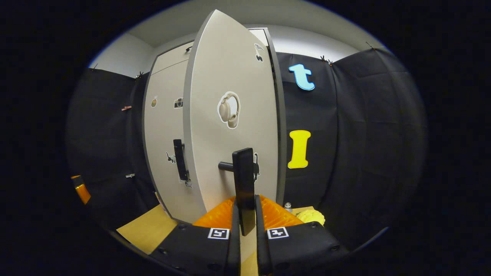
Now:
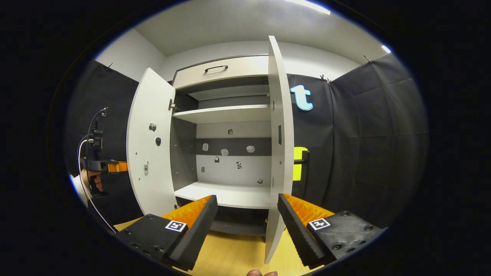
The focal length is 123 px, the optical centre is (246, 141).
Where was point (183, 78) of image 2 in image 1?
[162, 62]
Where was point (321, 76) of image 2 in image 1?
[322, 57]
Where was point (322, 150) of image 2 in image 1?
[325, 134]
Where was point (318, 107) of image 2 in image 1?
[320, 88]
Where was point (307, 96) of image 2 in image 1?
[307, 75]
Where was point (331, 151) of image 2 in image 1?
[335, 135]
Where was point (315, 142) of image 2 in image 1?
[318, 125]
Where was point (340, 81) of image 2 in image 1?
[342, 62]
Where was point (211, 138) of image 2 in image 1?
hidden
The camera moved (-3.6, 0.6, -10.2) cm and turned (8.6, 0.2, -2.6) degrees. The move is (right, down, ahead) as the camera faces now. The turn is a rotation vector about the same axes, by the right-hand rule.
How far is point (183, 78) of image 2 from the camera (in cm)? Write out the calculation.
In image 1: (162, 62)
Lens distortion: too large to triangulate
Depth: about 52.3 cm
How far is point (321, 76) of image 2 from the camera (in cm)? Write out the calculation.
In image 1: (322, 57)
Lens distortion: too large to triangulate
Depth: about 109.4 cm
